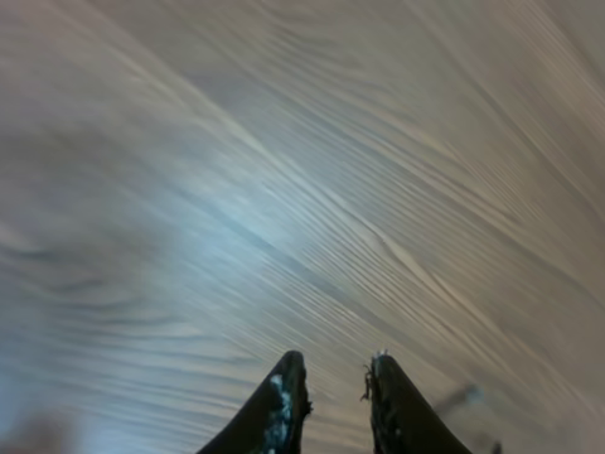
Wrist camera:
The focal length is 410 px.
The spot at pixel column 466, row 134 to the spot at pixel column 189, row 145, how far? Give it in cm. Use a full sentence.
The 3D distance between the spot at pixel column 466, row 134 and the spot at pixel column 189, row 145 comes to 29.4 centimeters.
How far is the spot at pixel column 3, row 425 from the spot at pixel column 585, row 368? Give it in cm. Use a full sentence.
The spot at pixel column 3, row 425 and the spot at pixel column 585, row 368 are 64.3 centimeters apart.
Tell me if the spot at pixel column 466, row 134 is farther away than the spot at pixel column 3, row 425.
yes
